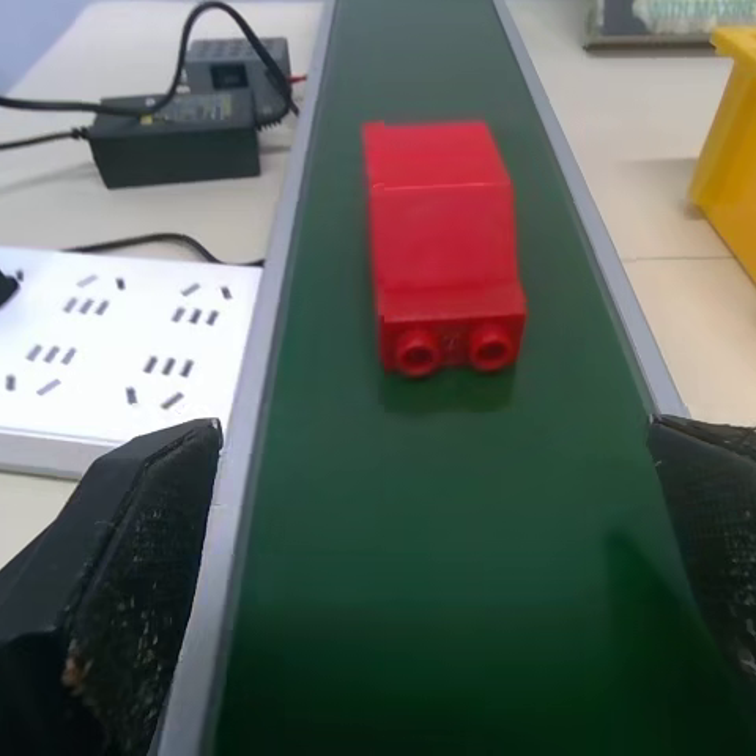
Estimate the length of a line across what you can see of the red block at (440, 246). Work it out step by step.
Actual span ≈ 3.1 cm
Opposite edges: (371, 252), (516, 240)
Apparent span = √((516 − 371)² + (252 − 240)²) = 145 px
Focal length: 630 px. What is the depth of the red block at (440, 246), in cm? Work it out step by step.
Depth = focal length × actual span / apparent span = 630 × 3.1 / 145 = 13.5 cm
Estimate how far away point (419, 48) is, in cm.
26.5
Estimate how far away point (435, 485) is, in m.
0.11
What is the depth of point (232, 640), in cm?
9.2
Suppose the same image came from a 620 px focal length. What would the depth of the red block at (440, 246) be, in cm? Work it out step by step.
Depth = focal length × actual span / apparent span = 620 × 3.1 / 145 = 13.3 cm
